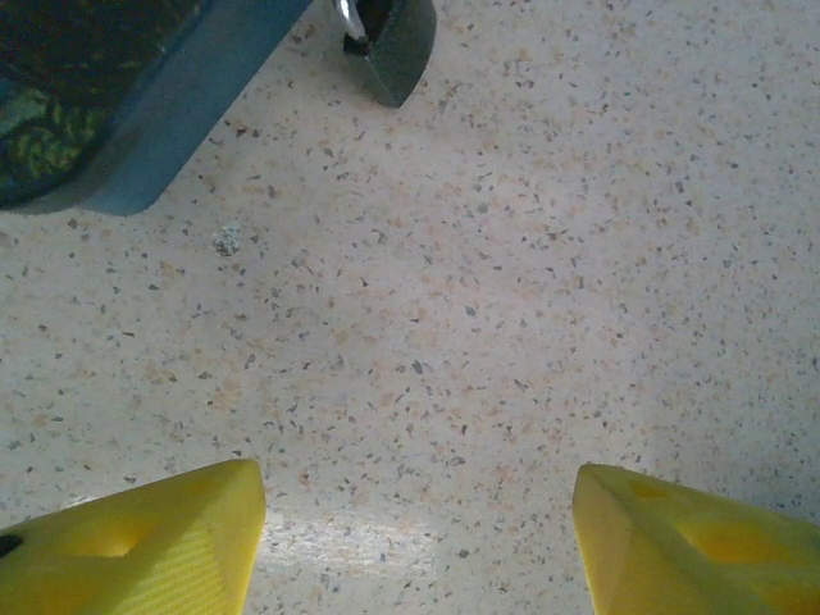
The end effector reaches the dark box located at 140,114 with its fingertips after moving 43 mm to the left, 65 mm up and 13 mm forward.
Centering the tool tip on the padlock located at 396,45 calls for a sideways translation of 6 mm to the left.
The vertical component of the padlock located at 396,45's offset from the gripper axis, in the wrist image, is 75 mm up.
